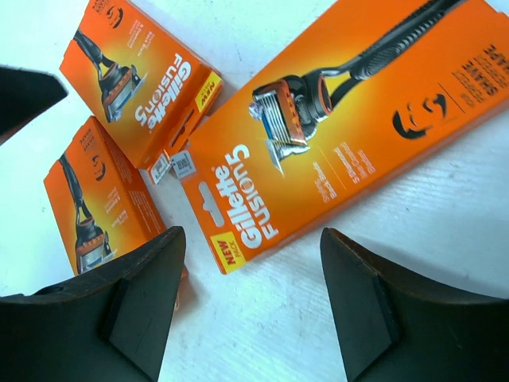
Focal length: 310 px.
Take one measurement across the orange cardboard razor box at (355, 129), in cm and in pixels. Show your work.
True size ~ 10.0 cm
Opposite edges: (298, 37), (387, 181)
Size in pixels = sqrt((387 - 298)**2 + (181 - 37)**2) = 169 px
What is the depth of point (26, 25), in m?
0.43
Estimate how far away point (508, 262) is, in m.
0.15
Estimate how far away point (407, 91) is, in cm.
15.5
